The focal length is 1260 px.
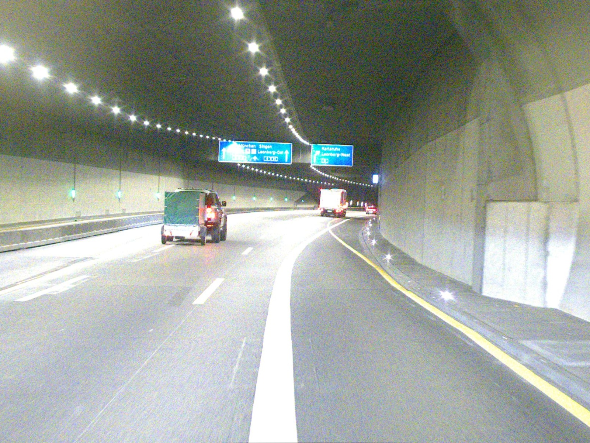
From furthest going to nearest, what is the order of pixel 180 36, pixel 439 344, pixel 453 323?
pixel 180 36 > pixel 453 323 > pixel 439 344

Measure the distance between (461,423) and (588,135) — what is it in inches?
357

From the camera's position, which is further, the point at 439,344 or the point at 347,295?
the point at 347,295

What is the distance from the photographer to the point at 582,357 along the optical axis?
39.6ft

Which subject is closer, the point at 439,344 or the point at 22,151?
the point at 439,344

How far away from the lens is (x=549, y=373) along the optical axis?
1128 cm

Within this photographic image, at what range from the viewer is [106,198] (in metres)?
77.6

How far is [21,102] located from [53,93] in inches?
227

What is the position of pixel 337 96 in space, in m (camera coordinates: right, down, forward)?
(1.47, -4.20, 42.95)

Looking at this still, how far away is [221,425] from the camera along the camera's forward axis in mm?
8506

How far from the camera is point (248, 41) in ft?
94.6

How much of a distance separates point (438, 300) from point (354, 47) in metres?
10.8

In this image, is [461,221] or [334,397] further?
[461,221]

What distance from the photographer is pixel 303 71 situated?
35.0 meters

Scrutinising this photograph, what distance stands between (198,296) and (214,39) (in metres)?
10.3

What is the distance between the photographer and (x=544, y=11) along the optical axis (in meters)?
16.7

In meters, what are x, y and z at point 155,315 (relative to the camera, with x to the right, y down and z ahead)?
(-1.81, 1.22, 16.48)

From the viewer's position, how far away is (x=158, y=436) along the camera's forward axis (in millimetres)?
8173

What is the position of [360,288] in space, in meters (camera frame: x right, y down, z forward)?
(1.13, 1.16, 22.08)

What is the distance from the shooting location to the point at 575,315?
16531mm

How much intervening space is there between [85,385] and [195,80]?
29696 millimetres

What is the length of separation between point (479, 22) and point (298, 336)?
839 centimetres

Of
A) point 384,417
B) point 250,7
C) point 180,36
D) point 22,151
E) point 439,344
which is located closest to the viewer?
point 384,417
